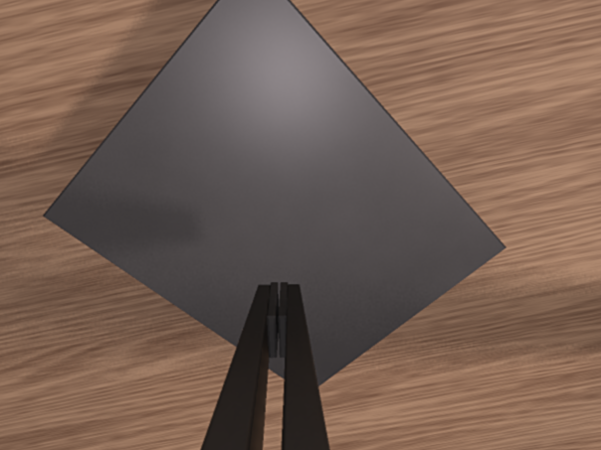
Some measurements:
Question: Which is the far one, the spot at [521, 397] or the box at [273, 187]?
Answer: The spot at [521, 397] is the more distant one.

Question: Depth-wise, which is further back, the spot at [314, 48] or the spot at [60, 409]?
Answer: the spot at [60, 409]

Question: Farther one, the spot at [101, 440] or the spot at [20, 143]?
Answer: The spot at [101, 440] is farther.

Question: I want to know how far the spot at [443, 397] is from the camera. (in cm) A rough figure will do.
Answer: Close to 27 centimeters.

